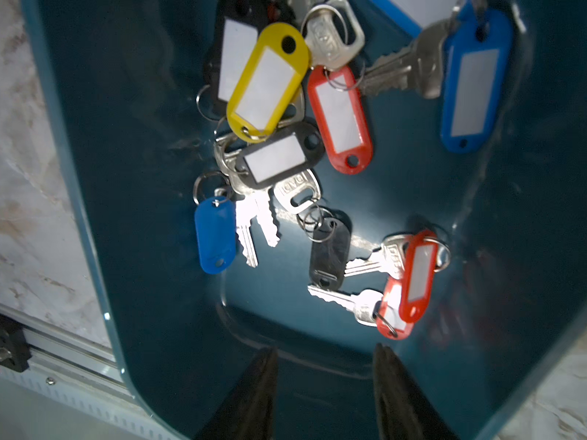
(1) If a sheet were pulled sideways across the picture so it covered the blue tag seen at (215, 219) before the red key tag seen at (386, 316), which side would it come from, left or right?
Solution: left
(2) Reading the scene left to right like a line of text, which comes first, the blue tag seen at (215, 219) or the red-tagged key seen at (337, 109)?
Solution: the blue tag
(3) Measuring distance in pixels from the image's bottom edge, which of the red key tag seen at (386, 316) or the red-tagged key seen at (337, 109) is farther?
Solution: the red-tagged key
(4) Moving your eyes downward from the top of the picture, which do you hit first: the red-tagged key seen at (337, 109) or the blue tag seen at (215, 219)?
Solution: the red-tagged key
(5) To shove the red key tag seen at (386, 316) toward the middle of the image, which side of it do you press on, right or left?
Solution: right
